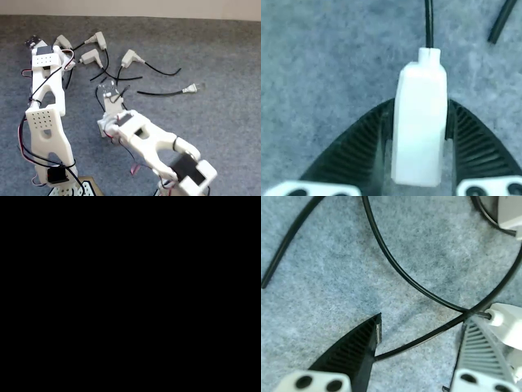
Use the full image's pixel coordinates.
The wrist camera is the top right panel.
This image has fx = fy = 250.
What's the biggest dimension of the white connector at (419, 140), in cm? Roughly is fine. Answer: About 6 cm, I think.
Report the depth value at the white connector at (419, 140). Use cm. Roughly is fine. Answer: About 11 cm.
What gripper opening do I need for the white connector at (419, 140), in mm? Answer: Looks like 23 mm.
